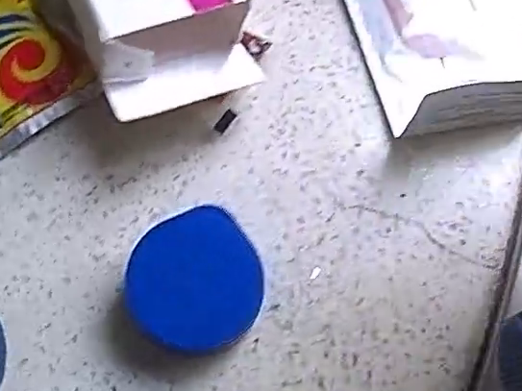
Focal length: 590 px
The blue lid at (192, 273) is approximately 44 millimetres in width.
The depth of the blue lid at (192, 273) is 176 millimetres.
